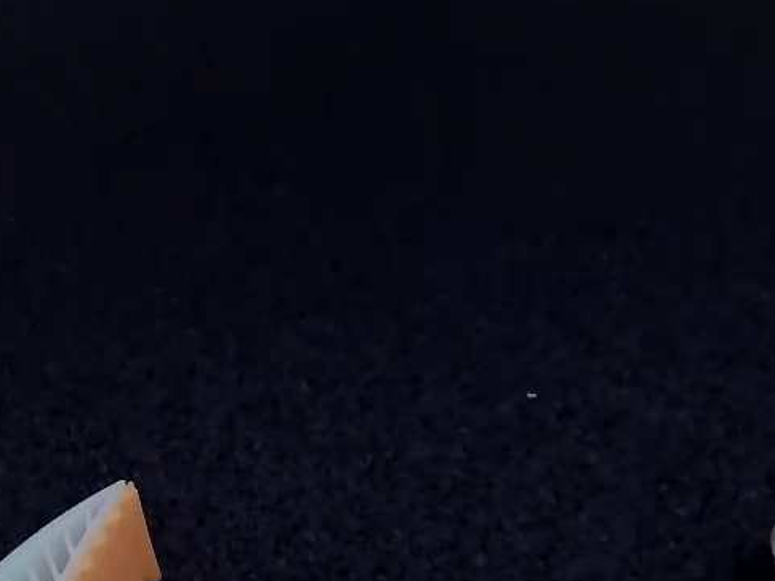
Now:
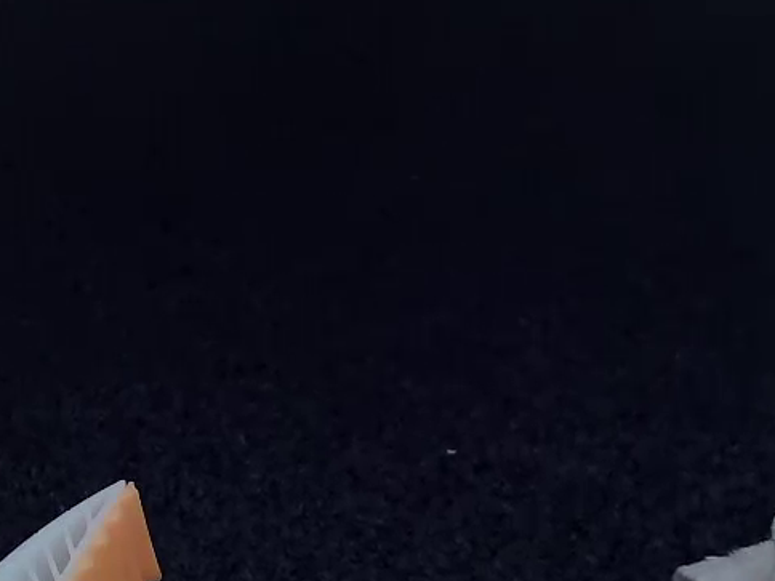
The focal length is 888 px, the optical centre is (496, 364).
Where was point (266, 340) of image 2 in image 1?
[328, 278]
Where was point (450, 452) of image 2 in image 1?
[531, 395]
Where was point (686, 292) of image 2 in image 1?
[769, 228]
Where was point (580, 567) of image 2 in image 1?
[671, 521]
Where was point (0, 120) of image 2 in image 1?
[36, 60]
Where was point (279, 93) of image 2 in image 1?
[335, 23]
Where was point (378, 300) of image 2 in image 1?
[449, 234]
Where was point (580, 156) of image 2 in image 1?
[654, 86]
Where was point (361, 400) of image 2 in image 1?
[433, 342]
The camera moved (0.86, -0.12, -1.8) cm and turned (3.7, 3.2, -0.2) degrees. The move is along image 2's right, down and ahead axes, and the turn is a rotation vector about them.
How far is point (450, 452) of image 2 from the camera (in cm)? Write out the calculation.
In image 1: (531, 395)
Lens distortion: small
Corrected for the turn = (531, 395) rotated by (-3.7, -3.2, 0.2) degrees = (481, 453)
Disparity in x = 481 - 450 = 31 px
Pixels from centre = 481 - 496 = -15 px
Depth = (focal length * move right - pixels from centre * move ahead) / disparity = (888 * 0.86 - (-15) * (-1.8)) / 31 = (763.68 - 27) / 31 = 736.68 / 31 = 23.8 cm
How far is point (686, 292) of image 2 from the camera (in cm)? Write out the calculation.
In image 1: (769, 228)
Lens distortion: too large to triangulate
Depth by eye ~ 30.6 cm
